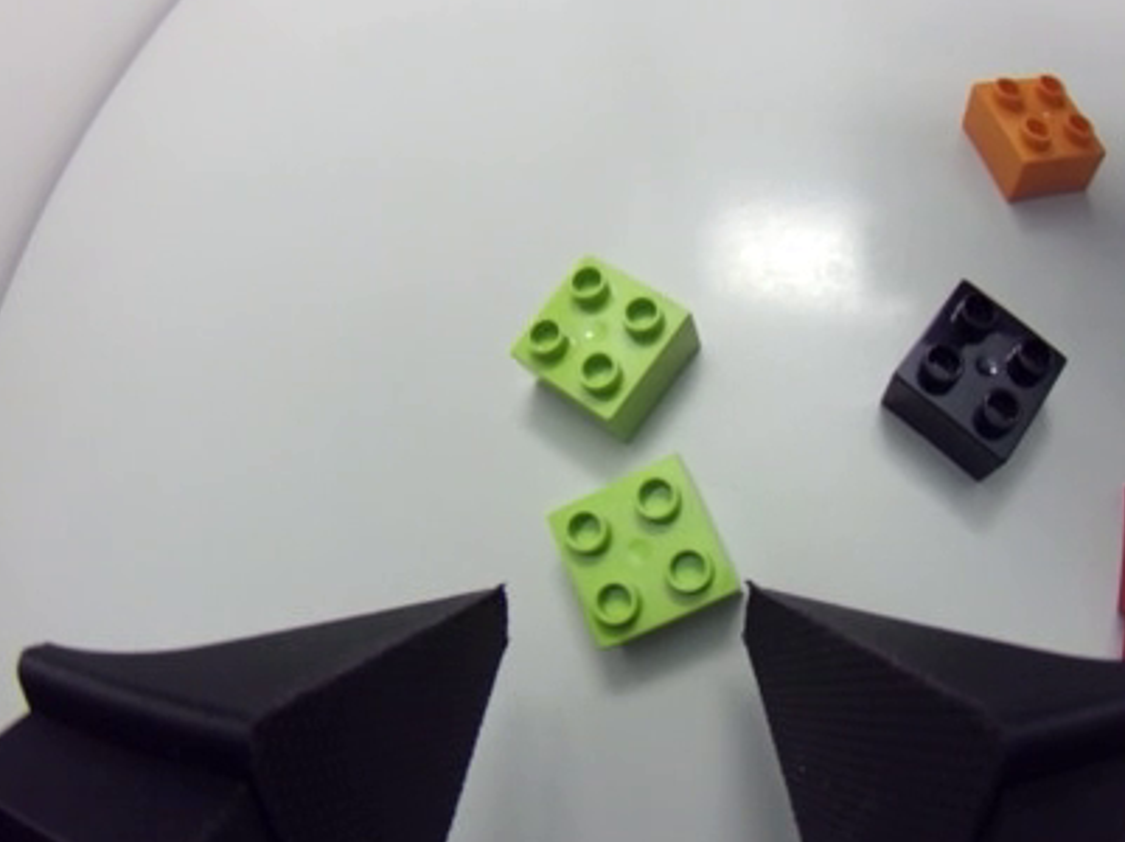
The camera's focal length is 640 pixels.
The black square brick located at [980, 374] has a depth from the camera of 0.123 m.
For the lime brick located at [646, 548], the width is 0.031 m.
